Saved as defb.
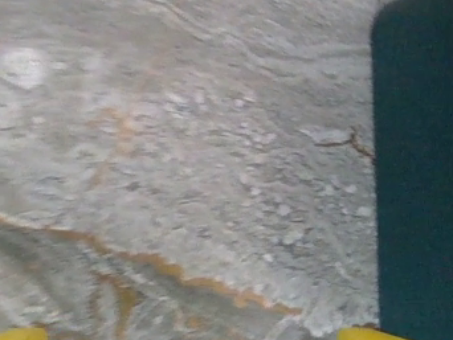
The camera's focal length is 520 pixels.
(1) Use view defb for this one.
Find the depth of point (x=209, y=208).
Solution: Estimated at 13.7 centimetres.
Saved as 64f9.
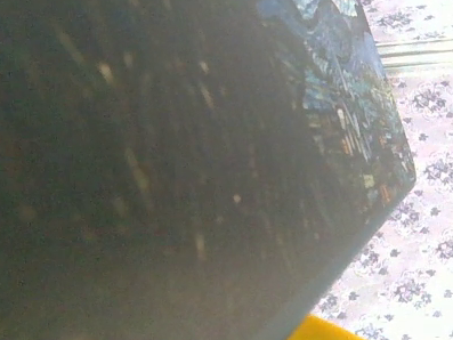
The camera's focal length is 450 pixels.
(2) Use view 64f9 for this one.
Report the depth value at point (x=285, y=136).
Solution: It's about 7.4 centimetres away.
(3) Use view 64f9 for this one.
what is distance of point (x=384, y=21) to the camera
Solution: 65.3 centimetres from the camera.
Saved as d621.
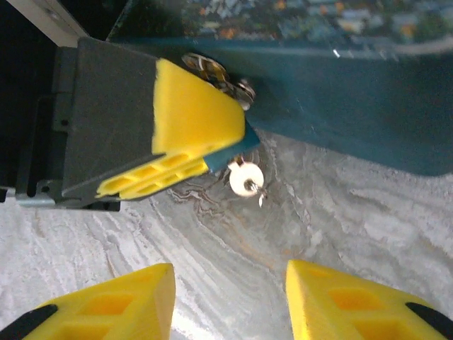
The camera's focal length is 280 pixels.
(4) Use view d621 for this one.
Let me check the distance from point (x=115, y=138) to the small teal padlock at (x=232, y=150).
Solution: 4.5 centimetres or so.
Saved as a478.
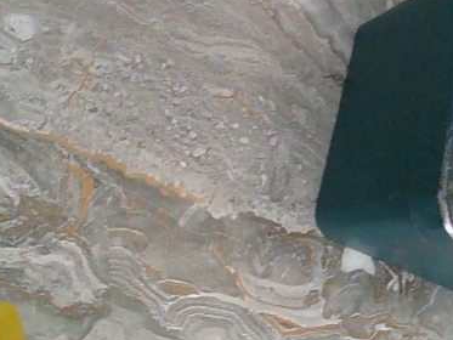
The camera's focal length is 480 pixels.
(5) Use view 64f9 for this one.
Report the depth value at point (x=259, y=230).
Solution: It's 6.3 centimetres away.
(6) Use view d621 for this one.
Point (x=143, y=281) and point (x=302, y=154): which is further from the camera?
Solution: The more distant is point (x=302, y=154).
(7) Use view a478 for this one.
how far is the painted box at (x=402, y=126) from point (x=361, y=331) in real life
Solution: That's roughly 10.3 centimetres.
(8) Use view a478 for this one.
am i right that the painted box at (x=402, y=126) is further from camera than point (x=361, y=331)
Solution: no
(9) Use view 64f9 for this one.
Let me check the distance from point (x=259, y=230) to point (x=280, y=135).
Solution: Around 1.7 centimetres, point to point.
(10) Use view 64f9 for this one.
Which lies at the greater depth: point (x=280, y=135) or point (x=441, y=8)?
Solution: Farther: point (x=441, y=8)
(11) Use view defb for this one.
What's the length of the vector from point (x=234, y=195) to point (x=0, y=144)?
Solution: Somewhere around 6.1 centimetres.
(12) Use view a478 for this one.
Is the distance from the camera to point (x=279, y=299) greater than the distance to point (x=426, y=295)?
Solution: no
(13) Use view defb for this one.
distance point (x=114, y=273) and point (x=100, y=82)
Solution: About 4.8 centimetres.
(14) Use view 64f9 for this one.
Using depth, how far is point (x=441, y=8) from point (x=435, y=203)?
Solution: It's about 28.1 centimetres.
